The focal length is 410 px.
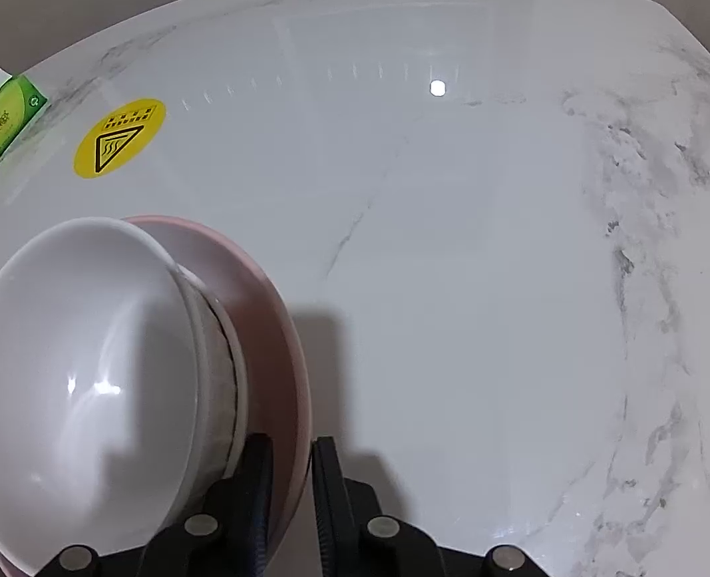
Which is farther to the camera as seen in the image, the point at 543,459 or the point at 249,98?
the point at 249,98

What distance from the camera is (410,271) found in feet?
0.676

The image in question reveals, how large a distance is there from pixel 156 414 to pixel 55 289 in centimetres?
6.2

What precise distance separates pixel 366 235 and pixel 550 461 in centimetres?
14.6

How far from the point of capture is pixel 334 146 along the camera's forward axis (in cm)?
25.1

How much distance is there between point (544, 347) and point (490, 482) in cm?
6.8

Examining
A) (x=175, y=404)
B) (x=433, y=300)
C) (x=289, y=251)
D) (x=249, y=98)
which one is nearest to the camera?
(x=175, y=404)

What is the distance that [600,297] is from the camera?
0.622 feet

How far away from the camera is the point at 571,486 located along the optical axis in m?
0.152

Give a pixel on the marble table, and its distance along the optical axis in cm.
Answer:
(496,249), 20.7 cm

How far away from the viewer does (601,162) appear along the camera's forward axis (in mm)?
229

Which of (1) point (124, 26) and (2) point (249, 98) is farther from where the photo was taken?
(1) point (124, 26)

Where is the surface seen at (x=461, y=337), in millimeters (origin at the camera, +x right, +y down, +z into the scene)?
(51, 22, 188)

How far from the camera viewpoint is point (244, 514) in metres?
0.076

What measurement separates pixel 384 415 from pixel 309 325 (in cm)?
5.7

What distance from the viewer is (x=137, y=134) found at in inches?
11.52

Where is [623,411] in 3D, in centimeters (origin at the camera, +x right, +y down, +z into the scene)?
(13.5, 5.4, 16.3)

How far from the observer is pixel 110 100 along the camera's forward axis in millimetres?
333
